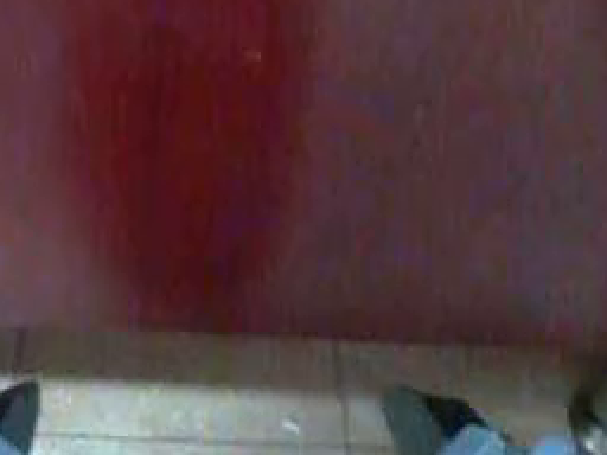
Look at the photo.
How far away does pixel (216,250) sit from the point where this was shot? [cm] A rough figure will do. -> Approximately 48 cm.
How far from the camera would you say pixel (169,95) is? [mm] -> Roughly 398 mm from the viewpoint.
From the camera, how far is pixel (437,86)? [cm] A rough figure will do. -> 42 cm or so.
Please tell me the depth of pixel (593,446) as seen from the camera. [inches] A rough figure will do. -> It's about 30 in away.
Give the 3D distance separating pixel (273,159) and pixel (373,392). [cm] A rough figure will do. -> Roughly 36 cm in a straight line.
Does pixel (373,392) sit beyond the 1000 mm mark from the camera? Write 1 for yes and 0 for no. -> 0
